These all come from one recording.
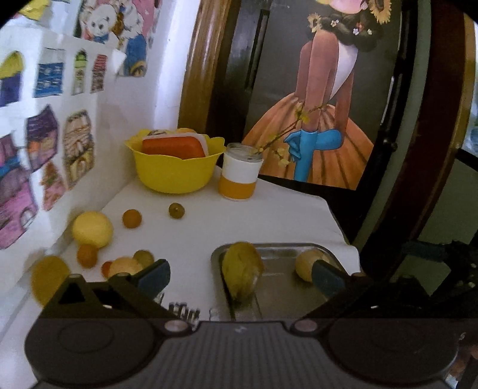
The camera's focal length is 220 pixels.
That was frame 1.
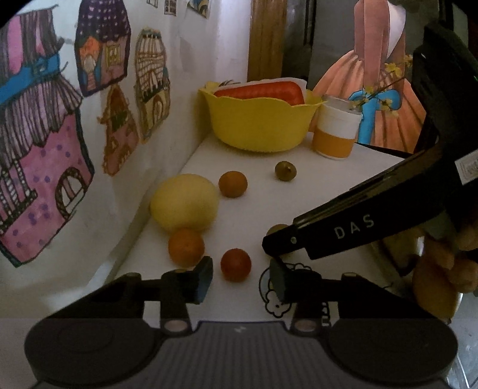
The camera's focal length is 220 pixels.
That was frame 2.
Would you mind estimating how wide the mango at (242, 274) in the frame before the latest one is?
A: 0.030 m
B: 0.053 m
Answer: B
